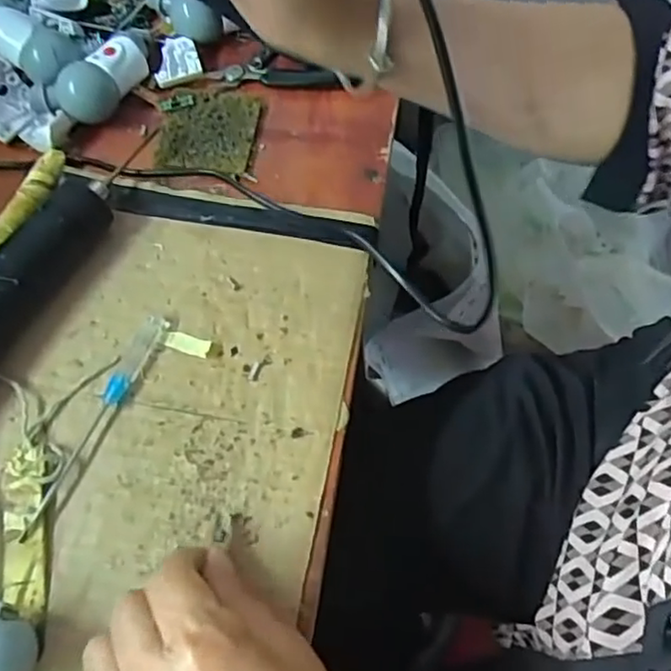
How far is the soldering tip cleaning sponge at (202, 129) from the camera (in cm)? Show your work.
Opposite edges: (160, 134), (257, 134)
Physical size ≈ 6.1 cm
Size in pixels = 257 - 160 = 97 px
Focal length ≈ 650 px
Depth = focal length · physical size / size in pixels = 650 · 6.1 / 97 = 40.9 cm
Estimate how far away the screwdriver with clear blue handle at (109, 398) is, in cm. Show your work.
Opposite edges: (160, 317), (22, 542)
Physical size ≈ 13.3 cm
Size in pixels = √((160 - 22)² + (542 - 317)²) = 264 px
Depth = focal length · physical size / size in pixels = 650 · 13.3 / 264 = 32.7 cm
